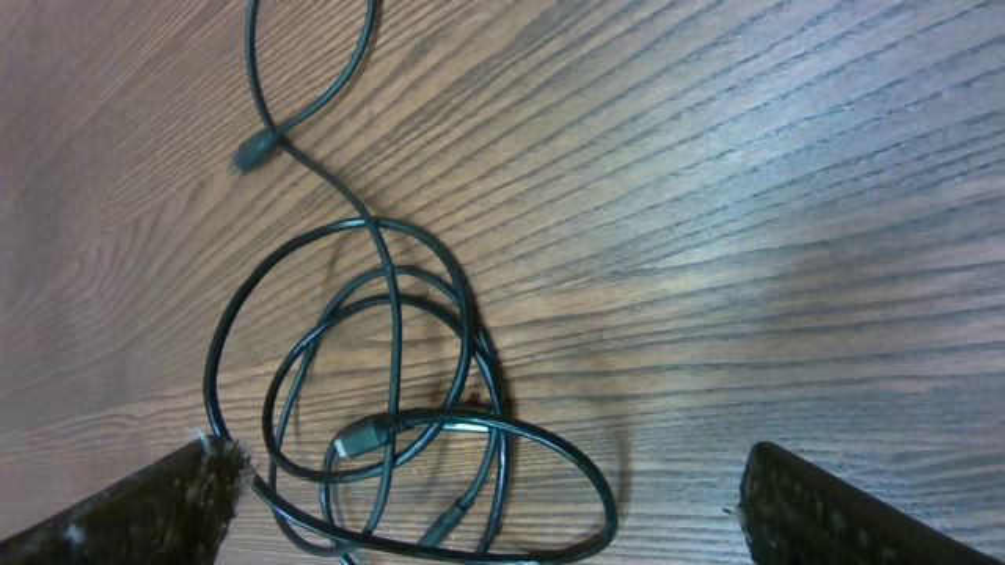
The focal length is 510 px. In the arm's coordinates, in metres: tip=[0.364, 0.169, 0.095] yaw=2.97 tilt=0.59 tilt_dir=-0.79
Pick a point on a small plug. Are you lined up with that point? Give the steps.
Small plug: pixel (253, 151)
Spot straight below the gripper: (634, 352)
Offset right in the image ~ -0.205 m
Offset up in the image ~ 0.085 m
Image right, in the arm's axes = (cos(yaw), sin(yaw)) = (cos(2.97), sin(2.97)) = (-0.985, 0.171)
Image up, in the arm's axes = (-sin(yaw), cos(yaw)) = (-0.171, -0.985)
Move = offset right * image right + offset up * image up = -0.205 * (-0.985, 0.171) + 0.085 * (-0.171, -0.985) = (0.187, -0.119) m
Target = tip + move = (0.364, 0.169) + (0.187, -0.119) = (0.551, 0.050) m
Distance to move = sqrt(0.187**2 + (-0.119)**2) = 0.222 m
Lined up (within 0.02 m)? 0.222 >= 0.02, so no
